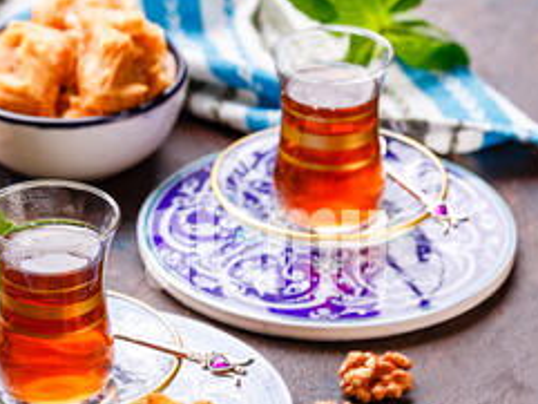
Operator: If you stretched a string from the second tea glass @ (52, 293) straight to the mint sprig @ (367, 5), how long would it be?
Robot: 0.363 m
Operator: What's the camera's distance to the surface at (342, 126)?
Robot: 0.998 m.
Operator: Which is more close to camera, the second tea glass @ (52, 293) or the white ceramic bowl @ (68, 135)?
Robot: the second tea glass
